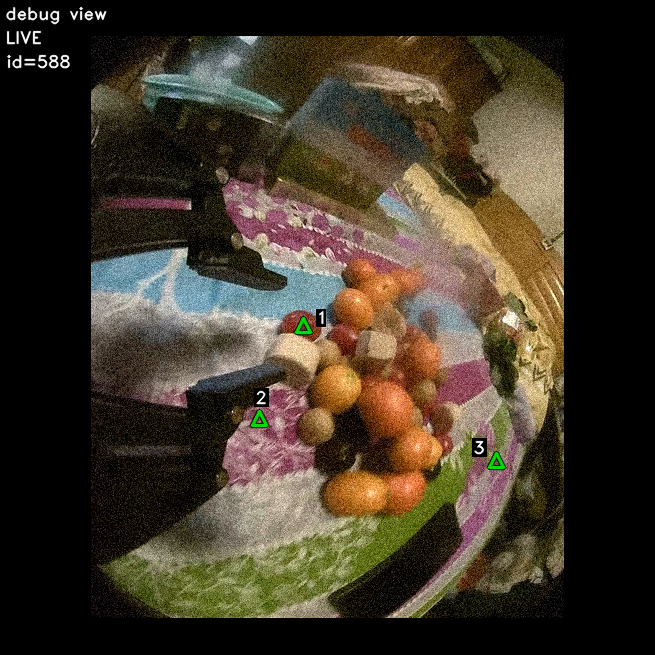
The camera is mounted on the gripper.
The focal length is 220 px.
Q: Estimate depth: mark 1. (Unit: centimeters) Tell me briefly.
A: The camera sees mark 1 at a depth of 16.6 cm.
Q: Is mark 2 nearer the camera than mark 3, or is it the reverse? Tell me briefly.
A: Comparing how far mark 2 and mark 3 are from the camera, the nearer is mark 2.
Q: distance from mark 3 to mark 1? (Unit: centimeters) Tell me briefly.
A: Measured point to point, mark 3 and mark 1 are 36.5 cm apart.
